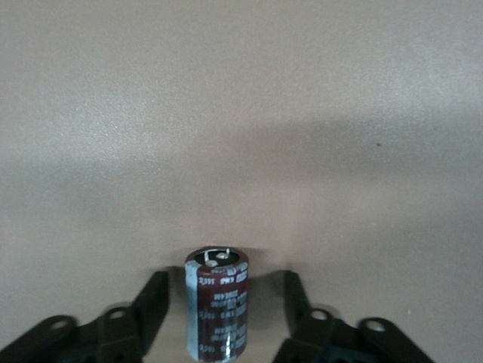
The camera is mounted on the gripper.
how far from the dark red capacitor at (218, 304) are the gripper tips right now 0.037 metres
